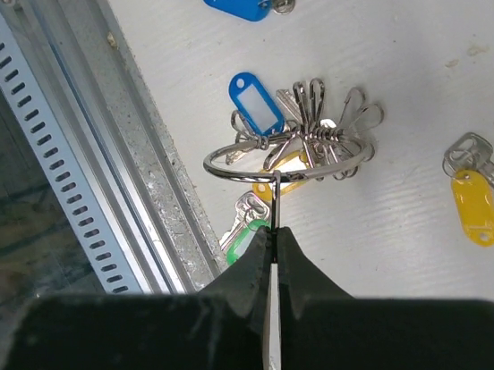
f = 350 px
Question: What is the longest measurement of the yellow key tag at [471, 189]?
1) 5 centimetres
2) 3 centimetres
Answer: 1) 5 centimetres

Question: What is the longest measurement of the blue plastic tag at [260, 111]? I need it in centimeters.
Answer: 4 centimetres

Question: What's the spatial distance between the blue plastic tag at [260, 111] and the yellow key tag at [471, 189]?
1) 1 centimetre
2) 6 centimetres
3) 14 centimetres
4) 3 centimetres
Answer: 3) 14 centimetres

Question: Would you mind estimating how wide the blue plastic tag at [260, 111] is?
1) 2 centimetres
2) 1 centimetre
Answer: 1) 2 centimetres

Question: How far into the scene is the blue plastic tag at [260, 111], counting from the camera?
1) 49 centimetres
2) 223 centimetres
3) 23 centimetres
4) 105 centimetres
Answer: 3) 23 centimetres

